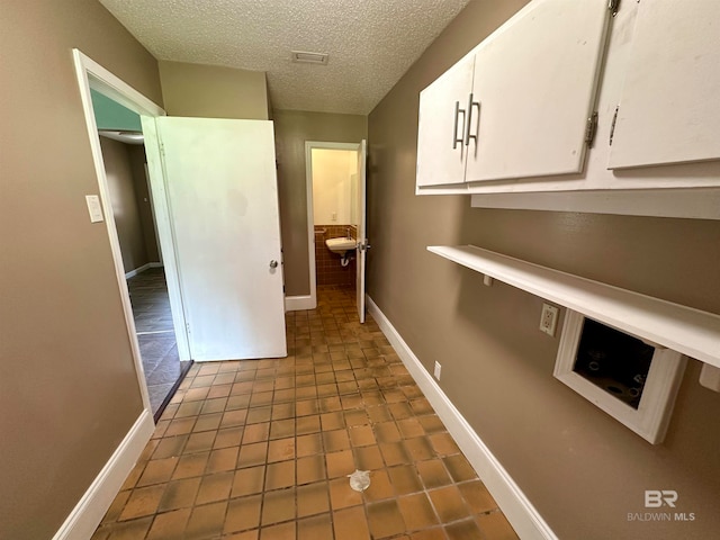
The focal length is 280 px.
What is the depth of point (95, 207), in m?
1.339
